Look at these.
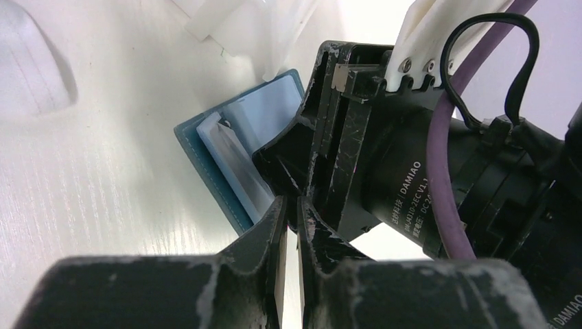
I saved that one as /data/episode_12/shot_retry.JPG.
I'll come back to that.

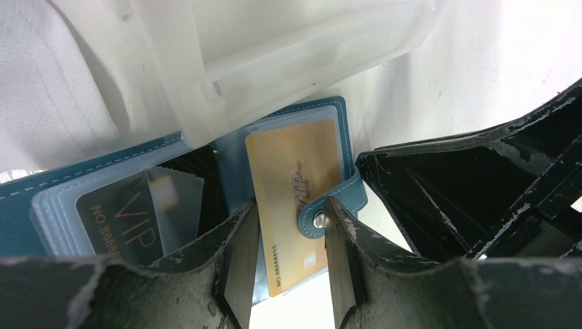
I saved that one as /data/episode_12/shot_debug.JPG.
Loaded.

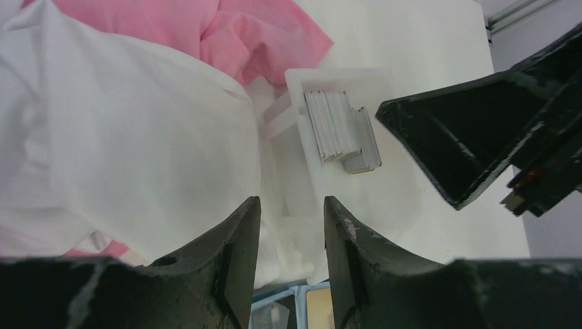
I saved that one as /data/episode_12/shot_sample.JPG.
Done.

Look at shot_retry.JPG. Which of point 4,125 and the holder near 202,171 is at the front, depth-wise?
point 4,125
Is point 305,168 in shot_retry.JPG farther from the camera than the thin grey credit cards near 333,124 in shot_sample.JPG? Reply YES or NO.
NO
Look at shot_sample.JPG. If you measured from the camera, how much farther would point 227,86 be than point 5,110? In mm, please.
117 millimetres
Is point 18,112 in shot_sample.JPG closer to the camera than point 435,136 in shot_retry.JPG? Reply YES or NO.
NO
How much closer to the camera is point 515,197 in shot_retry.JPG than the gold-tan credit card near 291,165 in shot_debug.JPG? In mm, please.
45 millimetres
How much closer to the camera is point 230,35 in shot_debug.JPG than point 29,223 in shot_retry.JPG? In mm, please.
23 millimetres
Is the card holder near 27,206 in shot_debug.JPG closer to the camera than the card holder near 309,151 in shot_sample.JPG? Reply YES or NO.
YES
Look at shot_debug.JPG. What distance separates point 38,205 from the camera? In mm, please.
90 millimetres
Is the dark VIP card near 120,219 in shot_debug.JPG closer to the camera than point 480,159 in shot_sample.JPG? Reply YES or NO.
YES
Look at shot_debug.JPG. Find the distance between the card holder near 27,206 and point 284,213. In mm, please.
95 millimetres
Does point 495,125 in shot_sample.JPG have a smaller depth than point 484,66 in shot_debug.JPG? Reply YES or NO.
YES
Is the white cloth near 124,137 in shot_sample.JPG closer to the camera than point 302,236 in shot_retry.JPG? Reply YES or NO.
NO
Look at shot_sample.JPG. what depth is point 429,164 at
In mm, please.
162 millimetres
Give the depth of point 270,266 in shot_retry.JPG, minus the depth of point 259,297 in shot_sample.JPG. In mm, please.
-183 millimetres
